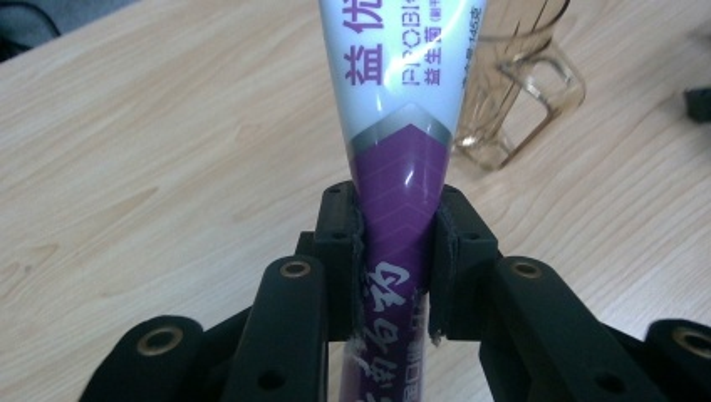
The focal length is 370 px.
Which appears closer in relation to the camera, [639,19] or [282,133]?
[282,133]

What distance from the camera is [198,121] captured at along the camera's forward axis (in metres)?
0.273

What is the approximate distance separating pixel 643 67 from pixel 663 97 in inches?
1.13

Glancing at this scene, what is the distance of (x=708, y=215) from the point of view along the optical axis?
0.220 meters

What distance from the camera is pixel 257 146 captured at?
260 millimetres

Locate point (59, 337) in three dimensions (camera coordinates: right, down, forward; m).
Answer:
(-0.176, 0.081, 0.214)

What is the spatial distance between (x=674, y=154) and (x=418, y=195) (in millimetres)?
249

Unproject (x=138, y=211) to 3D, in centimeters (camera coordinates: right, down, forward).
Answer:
(-14.7, 0.7, 24.5)

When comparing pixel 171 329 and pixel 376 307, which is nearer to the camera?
pixel 171 329

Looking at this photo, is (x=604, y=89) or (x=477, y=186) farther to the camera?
(x=604, y=89)

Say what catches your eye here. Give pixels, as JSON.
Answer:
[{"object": "amber glass mug", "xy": [510, 92]}]

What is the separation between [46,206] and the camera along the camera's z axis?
0.824ft

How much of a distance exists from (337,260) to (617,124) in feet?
0.855

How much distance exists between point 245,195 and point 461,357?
166mm

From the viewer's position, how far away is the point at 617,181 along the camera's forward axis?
0.762 ft

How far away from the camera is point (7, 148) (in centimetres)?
27.5

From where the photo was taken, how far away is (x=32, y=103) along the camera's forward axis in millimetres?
292

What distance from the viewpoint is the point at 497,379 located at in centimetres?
7.1
